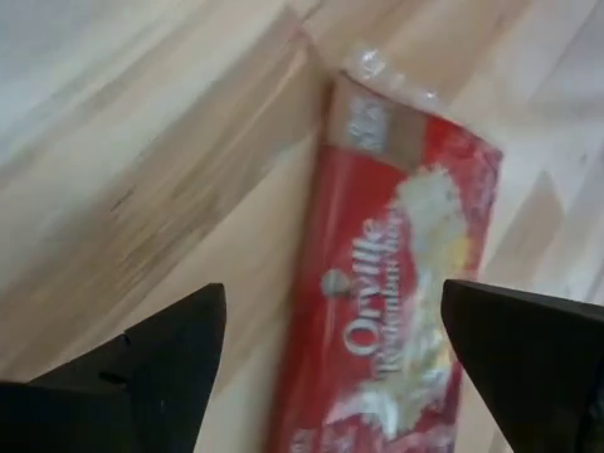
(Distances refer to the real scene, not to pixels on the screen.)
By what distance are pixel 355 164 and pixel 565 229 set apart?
0.225 meters

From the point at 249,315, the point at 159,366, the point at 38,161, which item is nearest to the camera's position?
the point at 159,366

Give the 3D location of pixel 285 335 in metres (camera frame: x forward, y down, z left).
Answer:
(0.152, 0.041, 0.006)

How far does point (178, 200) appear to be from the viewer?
12.7cm

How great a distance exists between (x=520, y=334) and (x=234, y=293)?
0.090 m

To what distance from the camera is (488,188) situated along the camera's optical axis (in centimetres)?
20.0

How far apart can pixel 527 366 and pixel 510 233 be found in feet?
0.649

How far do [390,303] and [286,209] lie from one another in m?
0.056

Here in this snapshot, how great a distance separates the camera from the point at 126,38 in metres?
0.118

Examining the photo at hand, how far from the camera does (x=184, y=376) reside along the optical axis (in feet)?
0.259

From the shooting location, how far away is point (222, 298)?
0.104m

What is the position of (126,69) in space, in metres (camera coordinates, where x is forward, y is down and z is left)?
(0.118, -0.046, 0.051)

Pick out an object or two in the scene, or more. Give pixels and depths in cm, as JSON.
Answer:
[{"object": "large popcorn bag", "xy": [394, 290], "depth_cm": 16.4}]

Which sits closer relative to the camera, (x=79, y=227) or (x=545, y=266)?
(x=79, y=227)

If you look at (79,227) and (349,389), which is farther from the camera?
(349,389)

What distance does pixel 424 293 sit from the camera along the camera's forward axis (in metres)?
0.174

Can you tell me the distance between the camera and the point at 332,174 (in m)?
0.151

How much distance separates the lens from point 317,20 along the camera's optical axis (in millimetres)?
164
